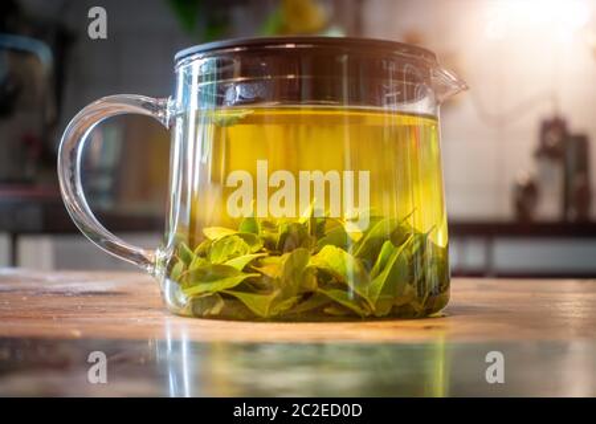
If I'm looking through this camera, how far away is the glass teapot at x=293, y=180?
~48.8 cm

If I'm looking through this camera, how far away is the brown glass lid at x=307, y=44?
~48.9 cm

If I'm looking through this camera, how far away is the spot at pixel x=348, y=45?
~49.0 cm

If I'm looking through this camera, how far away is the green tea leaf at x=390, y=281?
~48.2 cm

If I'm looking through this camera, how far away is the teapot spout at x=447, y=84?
~54.2 cm

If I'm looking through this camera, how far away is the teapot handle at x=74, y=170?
~54.1 cm

